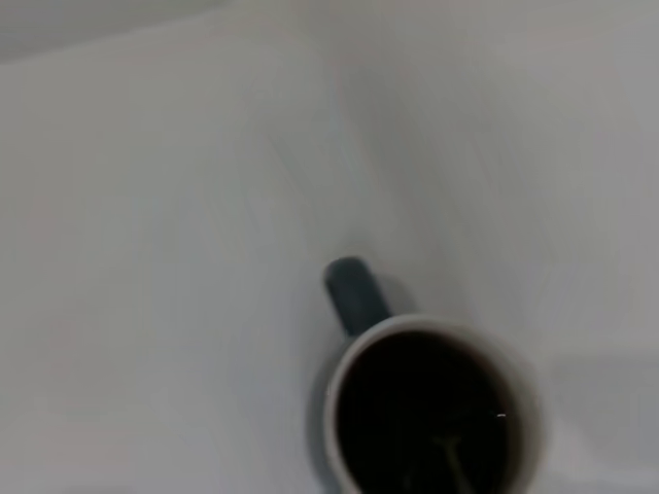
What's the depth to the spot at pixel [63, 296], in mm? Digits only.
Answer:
312
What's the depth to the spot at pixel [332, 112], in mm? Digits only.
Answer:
350
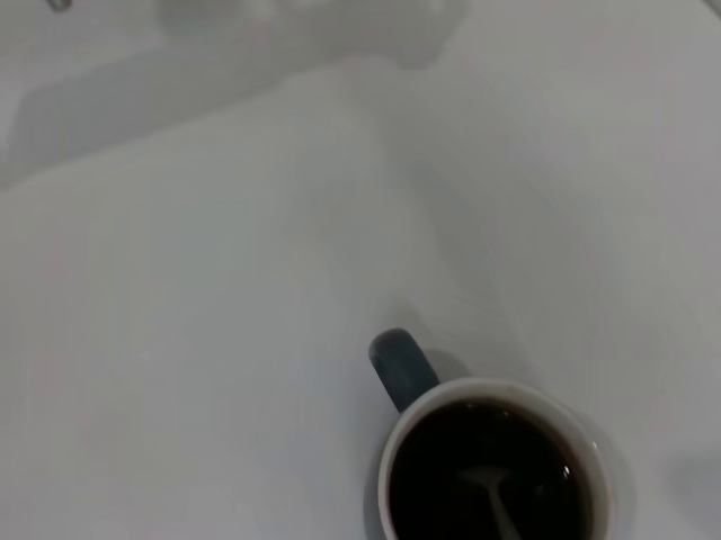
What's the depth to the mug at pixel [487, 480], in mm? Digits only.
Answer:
281
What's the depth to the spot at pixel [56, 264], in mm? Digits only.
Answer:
361
